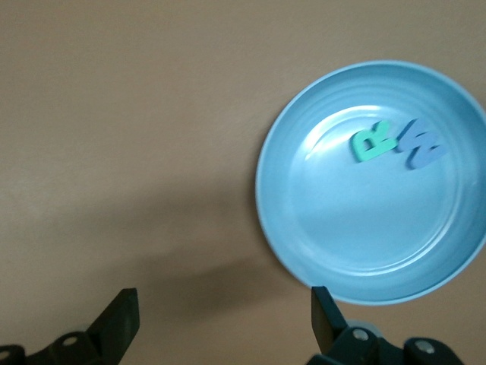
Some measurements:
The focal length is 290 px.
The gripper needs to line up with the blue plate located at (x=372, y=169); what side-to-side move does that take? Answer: right 122 millimeters
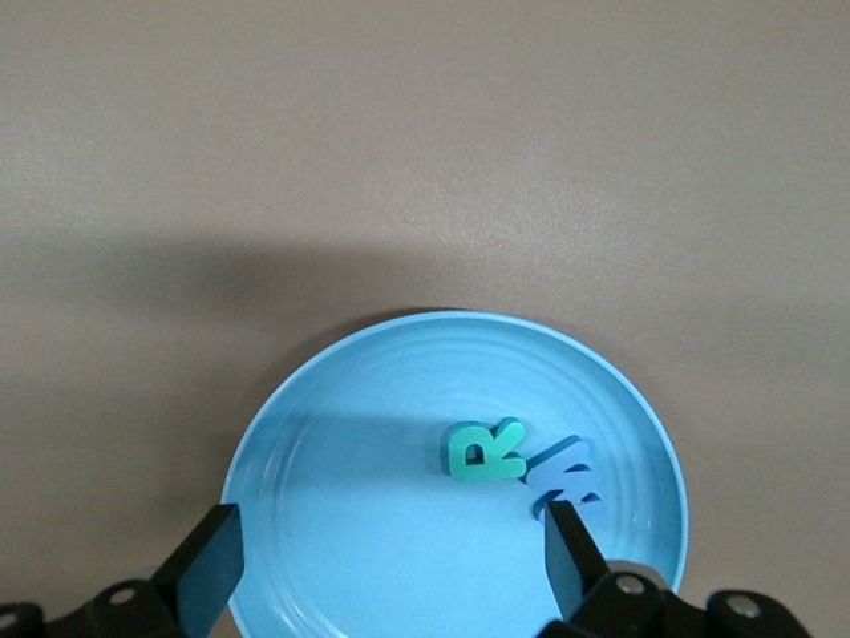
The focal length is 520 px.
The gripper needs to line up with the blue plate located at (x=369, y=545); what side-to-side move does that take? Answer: left 15 millimeters
